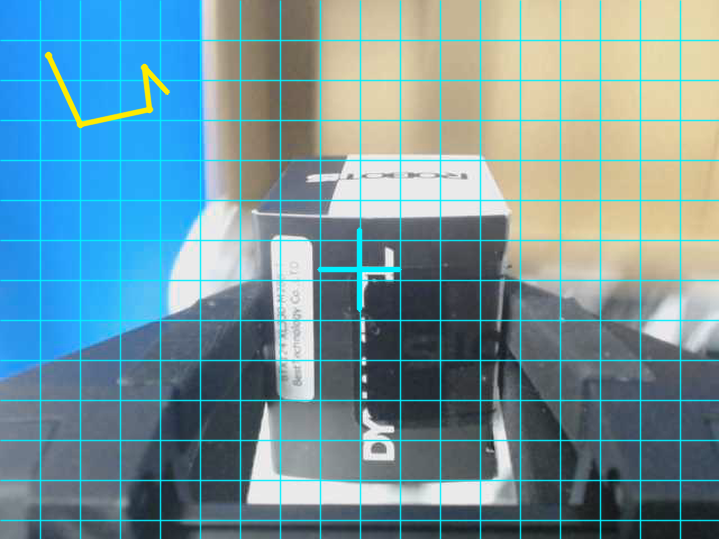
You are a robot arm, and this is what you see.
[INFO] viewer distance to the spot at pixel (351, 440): 14.5 cm
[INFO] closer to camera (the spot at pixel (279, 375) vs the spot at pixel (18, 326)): The spot at pixel (279, 375)
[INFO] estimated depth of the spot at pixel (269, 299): 13.7 cm
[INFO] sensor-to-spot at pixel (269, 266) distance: 13.5 cm
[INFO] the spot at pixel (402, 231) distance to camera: 12.9 cm
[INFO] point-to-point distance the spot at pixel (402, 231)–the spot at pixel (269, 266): 2.6 cm
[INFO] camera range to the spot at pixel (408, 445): 14.4 cm
